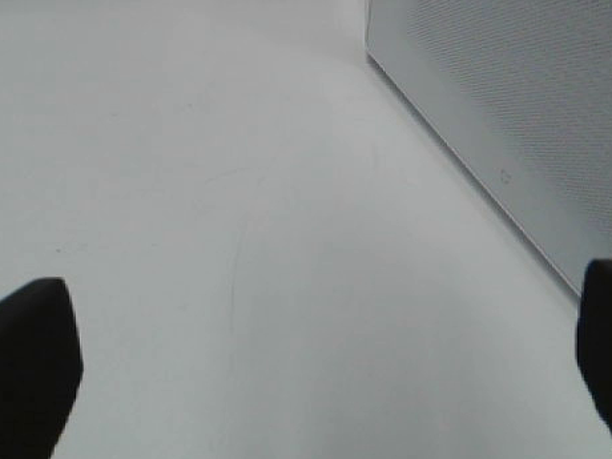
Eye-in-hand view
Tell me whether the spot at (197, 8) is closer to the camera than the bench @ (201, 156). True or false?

False

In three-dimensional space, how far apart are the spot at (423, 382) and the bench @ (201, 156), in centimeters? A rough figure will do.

Around 22 centimeters

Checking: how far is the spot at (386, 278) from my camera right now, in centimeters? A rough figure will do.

Around 42 centimeters

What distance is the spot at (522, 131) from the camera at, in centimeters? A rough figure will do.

Around 39 centimeters

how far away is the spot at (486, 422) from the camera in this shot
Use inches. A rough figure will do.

Around 15 inches

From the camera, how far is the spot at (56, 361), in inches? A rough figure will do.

Around 5 inches

